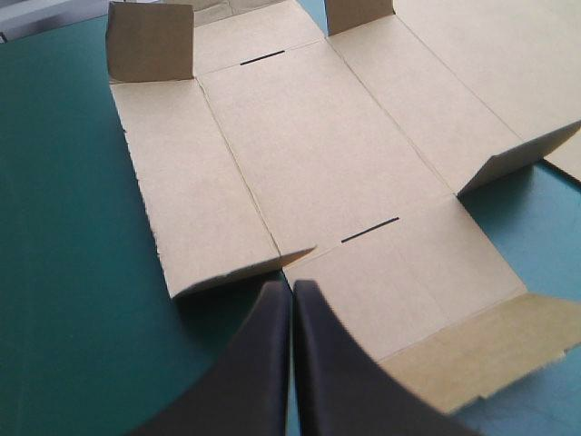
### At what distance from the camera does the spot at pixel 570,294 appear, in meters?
Around 0.364 meters.

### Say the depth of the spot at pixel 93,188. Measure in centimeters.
The camera is 43.4 centimeters from the spot at pixel 93,188.

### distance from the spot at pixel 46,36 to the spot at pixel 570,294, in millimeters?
Just about 620 millimeters.

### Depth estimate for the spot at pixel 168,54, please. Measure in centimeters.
Maybe 48.8 centimeters.

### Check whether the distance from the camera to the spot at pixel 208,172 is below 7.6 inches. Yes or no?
No.

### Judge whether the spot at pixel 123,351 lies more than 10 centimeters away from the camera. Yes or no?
Yes.

